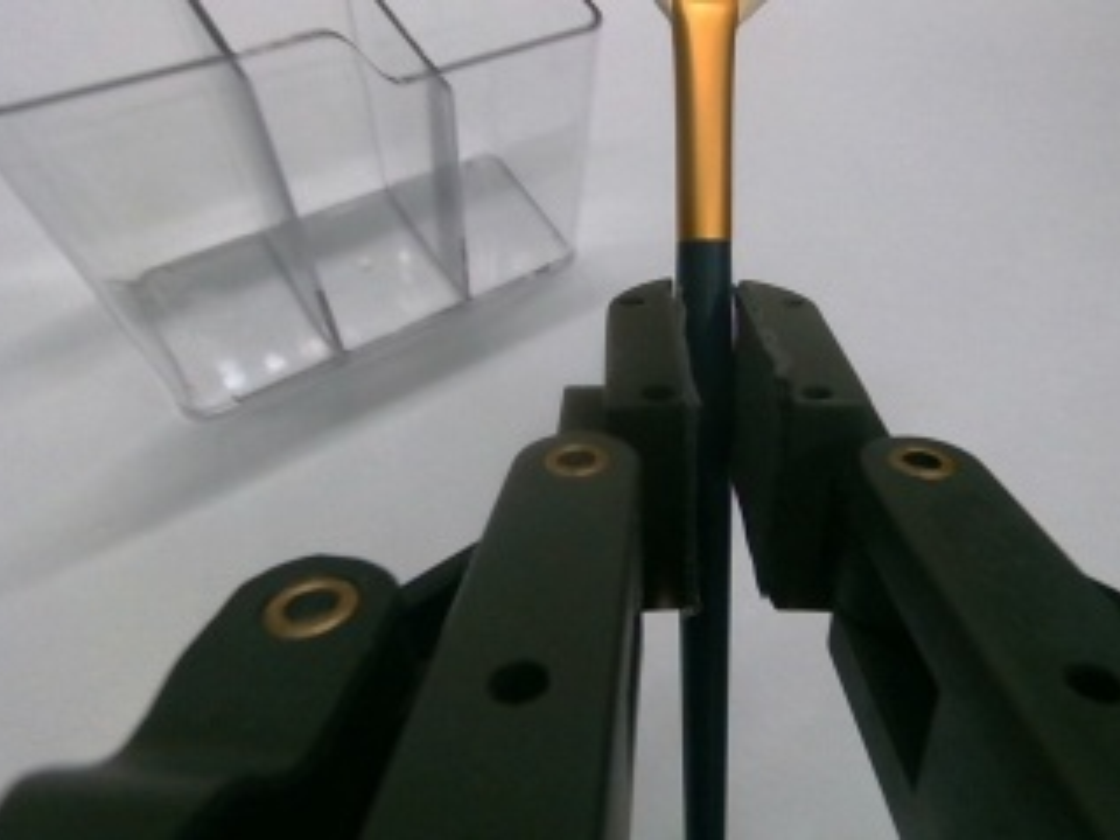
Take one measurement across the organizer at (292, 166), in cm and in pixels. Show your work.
True span ≈ 13.1 cm
Opposite edges: (33, 208), (575, 208)
Span in pixels = 575 − 33 = 542 px
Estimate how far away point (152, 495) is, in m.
0.196
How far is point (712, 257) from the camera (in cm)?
9.9
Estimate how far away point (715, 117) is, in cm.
10.1
